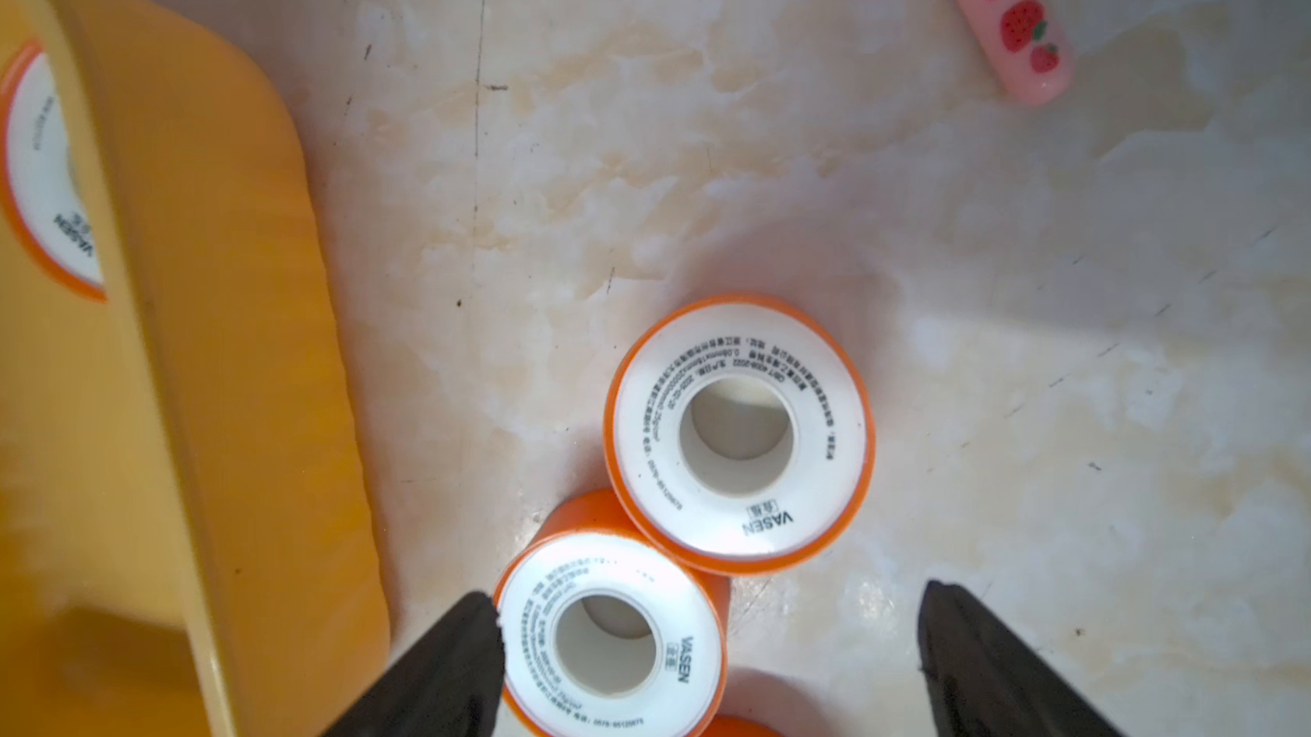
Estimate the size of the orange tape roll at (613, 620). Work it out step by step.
Physical size ~ 7.2 cm
Opposite edges: (510, 564), (710, 718)
Size in pixels = sqrt((710 - 510)**2 + (718 - 564)**2) = 252 px
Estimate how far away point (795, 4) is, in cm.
14.7
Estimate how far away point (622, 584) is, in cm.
15.1
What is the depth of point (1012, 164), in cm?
14.6
